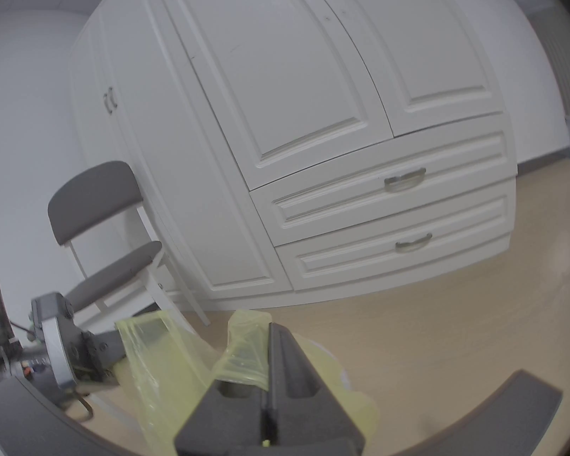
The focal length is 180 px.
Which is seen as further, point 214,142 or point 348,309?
point 348,309

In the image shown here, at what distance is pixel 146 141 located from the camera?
0.50m

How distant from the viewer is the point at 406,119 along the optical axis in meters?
0.36

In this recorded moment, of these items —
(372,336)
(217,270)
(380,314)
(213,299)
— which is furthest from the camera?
(213,299)

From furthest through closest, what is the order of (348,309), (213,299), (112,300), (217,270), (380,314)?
(213,299), (217,270), (348,309), (380,314), (112,300)

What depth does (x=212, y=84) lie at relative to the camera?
0.40 metres

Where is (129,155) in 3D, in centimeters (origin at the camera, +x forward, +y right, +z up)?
(53.3, -59.2, 28.9)

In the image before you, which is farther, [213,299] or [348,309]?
[213,299]

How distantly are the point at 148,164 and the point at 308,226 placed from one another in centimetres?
60.1

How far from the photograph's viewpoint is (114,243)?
75.7 cm

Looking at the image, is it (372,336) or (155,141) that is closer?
(372,336)

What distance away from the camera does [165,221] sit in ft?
2.03

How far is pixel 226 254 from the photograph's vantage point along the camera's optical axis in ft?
2.02

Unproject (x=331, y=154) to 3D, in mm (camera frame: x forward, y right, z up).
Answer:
(428, 115, 177)

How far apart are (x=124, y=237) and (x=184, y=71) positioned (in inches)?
32.12

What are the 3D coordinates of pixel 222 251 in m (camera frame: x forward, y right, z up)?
(0.616, -0.219, -0.082)

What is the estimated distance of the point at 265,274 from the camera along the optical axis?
616 mm

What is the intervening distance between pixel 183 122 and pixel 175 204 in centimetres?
28.0

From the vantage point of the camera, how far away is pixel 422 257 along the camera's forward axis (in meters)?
0.48

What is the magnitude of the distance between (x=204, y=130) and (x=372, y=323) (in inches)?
28.75

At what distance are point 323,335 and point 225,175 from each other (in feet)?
1.81

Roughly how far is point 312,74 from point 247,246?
0.52m

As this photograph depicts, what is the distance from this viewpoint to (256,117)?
0.42 meters
